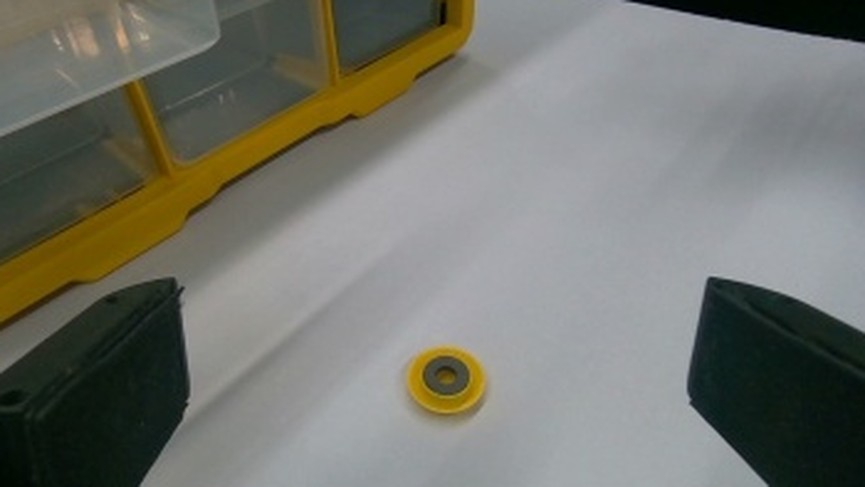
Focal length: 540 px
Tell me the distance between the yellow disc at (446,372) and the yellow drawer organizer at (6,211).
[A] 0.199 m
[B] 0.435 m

[A] 0.199 m

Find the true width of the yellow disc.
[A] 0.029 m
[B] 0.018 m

[A] 0.029 m

